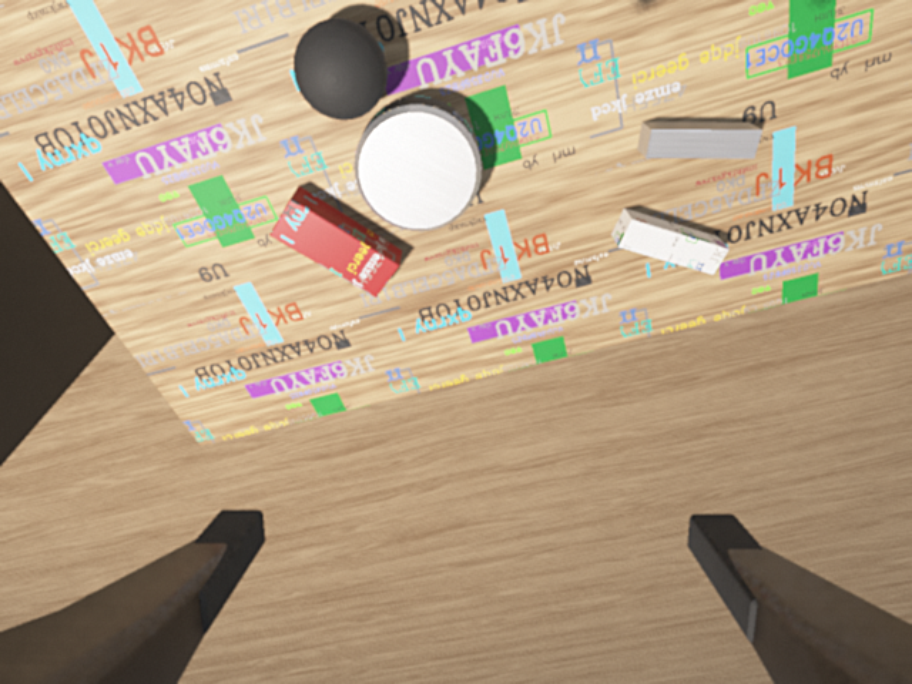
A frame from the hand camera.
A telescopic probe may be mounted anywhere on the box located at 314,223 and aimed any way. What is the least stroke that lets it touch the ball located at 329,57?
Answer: 6.4 cm
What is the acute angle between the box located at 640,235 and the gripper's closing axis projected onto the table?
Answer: 18°
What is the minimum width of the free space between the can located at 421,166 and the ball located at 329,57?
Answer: 0.6 cm
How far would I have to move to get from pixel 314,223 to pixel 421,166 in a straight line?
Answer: 8.8 cm
